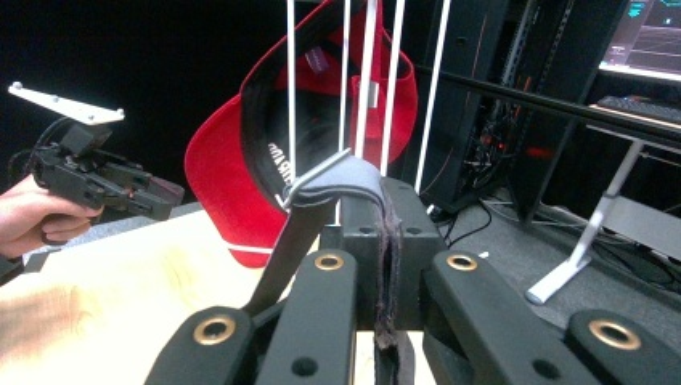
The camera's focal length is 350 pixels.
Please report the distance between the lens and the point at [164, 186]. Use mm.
406
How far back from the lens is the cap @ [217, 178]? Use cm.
39.6
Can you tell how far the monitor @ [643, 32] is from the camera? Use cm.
114.4
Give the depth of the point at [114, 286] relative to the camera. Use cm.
49.7
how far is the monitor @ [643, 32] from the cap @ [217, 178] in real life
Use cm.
145.8
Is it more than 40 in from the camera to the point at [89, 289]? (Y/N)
N
